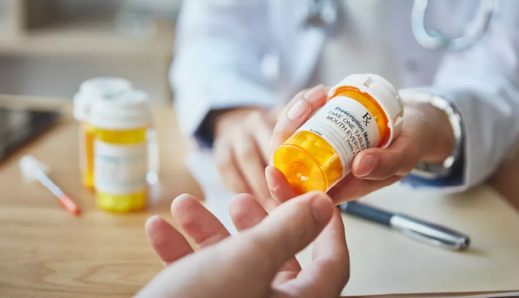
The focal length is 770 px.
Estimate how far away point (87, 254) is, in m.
0.510
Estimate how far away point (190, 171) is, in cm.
66.3
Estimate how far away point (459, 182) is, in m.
0.601
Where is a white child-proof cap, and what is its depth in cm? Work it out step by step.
Pixel: (380, 96)
Opposite edges: (351, 74), (403, 121)
Apparent size = sqrt((403 - 351)^2 + (121 - 74)^2) = 70 px
Actual size: about 4.0 cm
Distance = focal length * actual size / apparent size = 770 * 4.0 / 70 = 44.0 cm
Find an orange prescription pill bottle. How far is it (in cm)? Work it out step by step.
Pixel: (340, 132)
Opposite edges: (287, 179), (393, 87)
Apparent size = sqrt((393 - 287)^2 + (179 - 87)^2) = 140 px
Actual size: about 7.9 cm
Distance = focal length * actual size / apparent size = 770 * 7.9 / 140 = 43.5 cm
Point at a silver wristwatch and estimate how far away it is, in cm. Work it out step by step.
Pixel: (456, 132)
Opposite edges: (431, 93), (444, 176)
Apparent size = sqrt((444 - 431)^2 + (176 - 93)^2) = 84 px
Actual size: about 6.4 cm
Distance = focal length * actual size / apparent size = 770 * 6.4 / 84 = 58.7 cm
